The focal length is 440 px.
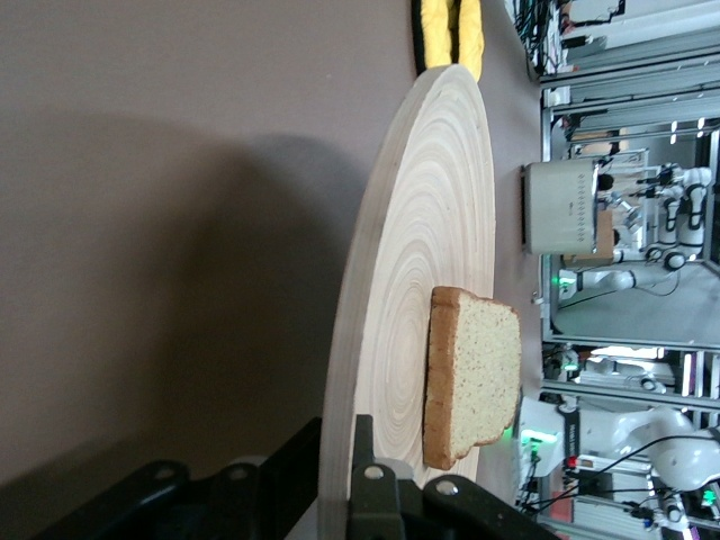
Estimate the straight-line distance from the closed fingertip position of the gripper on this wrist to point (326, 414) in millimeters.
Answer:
60

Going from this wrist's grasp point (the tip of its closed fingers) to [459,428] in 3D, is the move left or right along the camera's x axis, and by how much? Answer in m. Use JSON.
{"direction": "right", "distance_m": 0.066}

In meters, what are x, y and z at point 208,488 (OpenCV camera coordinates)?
(-0.039, 0.053, 0.108)

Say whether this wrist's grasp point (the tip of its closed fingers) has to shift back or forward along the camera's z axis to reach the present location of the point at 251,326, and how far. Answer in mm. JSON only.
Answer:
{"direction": "forward", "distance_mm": 56}

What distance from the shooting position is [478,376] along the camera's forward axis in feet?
0.901

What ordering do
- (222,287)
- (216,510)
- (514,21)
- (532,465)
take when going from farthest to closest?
(532,465), (514,21), (222,287), (216,510)

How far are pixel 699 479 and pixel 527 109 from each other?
99.7 centimetres

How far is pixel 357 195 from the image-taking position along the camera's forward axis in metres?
0.321

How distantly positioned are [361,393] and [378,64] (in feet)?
0.930

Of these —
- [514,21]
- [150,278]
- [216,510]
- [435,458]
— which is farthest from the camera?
[514,21]

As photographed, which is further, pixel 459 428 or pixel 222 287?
pixel 459 428

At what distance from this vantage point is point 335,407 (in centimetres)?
11.0

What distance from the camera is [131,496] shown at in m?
0.103

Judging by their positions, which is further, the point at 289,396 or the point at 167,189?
the point at 289,396

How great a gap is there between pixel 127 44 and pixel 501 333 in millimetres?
269

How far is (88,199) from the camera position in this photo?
146 mm

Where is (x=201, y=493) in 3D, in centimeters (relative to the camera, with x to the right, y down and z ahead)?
(-4.0, 5.4, 10.7)

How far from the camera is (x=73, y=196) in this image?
5.57 inches

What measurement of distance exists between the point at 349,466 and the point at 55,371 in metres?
0.100

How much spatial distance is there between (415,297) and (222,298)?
0.323 feet

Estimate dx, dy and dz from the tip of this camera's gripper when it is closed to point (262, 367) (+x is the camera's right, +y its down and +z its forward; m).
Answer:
(-0.042, -0.014, 0.063)

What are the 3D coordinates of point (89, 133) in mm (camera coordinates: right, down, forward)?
(-92, -48, 146)

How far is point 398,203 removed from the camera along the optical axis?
0.628 ft

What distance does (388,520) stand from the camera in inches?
3.56

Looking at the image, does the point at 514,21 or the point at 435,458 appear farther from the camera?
the point at 514,21

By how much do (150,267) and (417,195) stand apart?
0.402 ft

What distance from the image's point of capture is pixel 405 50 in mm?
404
